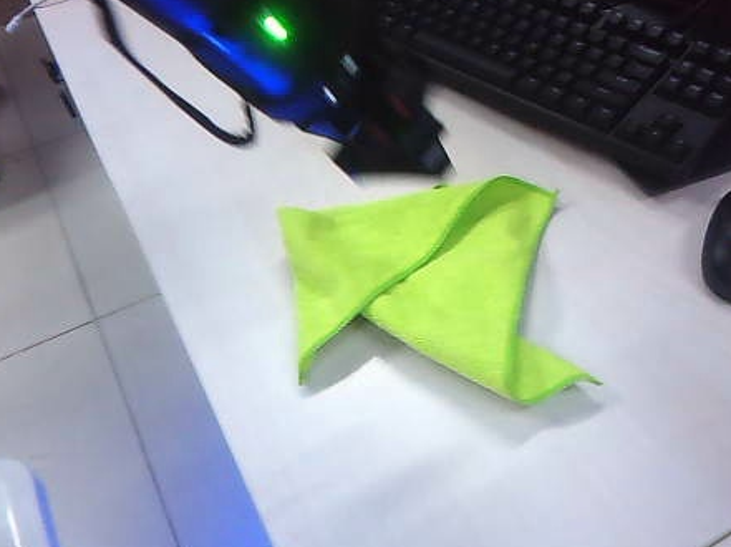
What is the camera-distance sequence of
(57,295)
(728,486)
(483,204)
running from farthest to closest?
(57,295) → (483,204) → (728,486)

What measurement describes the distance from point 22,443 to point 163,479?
0.306m

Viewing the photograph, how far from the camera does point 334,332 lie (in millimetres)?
506

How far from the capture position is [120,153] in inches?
27.14

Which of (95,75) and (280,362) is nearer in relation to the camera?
(280,362)

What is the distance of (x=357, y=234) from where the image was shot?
1.885ft

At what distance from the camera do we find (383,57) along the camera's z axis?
324 millimetres

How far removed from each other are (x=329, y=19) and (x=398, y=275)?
25.4cm

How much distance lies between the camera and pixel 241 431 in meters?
0.493

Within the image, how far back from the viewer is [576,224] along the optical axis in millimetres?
583

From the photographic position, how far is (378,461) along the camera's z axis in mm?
470

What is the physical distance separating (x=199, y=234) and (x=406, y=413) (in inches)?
9.30

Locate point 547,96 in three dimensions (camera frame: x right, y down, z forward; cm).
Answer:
(15.2, -14.8, 62.6)

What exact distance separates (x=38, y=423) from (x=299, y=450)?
1.228 meters

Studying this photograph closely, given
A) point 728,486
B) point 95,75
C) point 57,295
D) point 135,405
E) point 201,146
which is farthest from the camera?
point 57,295

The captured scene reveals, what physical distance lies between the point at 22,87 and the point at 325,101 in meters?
2.262

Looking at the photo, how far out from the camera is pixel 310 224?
565 millimetres

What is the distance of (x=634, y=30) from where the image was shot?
25.47 inches

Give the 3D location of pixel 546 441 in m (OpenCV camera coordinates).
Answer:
(0.114, 0.106, 0.467)

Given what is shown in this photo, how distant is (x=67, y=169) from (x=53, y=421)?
2.532 ft

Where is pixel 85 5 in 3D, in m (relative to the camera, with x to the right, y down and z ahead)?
(-0.305, -0.292, 0.857)

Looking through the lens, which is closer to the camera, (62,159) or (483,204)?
(483,204)

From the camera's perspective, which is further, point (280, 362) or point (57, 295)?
point (57, 295)
